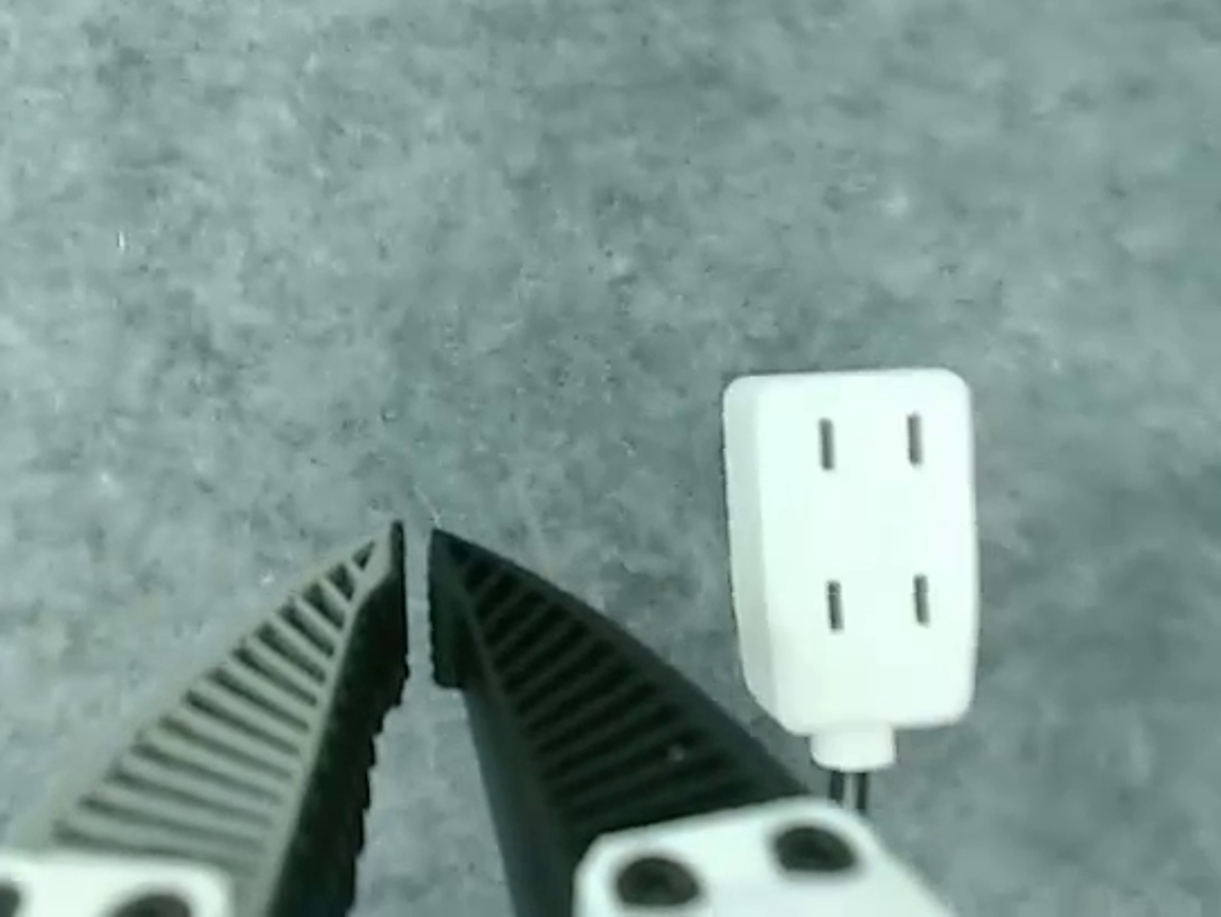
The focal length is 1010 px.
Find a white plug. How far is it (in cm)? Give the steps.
Position in the image: (848, 465)
Opposite edges: (846, 371), (864, 772)
Apparent span = sqrt((864 - 846)**2 + (772 - 371)**2) = 401 px
Real span ~ 5.8 cm
Distance = focal length * real span / apparent span = 1010 * 5.8 / 401 = 14.6 cm
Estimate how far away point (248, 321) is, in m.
0.155
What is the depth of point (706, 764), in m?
0.086
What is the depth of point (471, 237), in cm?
15.8
